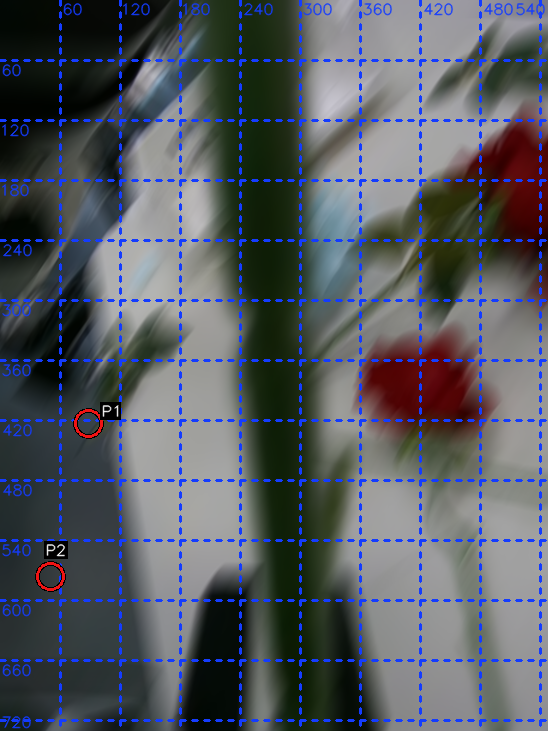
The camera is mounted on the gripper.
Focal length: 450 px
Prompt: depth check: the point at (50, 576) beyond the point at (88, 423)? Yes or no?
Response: no

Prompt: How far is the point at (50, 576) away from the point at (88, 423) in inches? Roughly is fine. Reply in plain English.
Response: The segment joining the point at (50, 576) and the point at (88, 423) has a length of 26 inches.

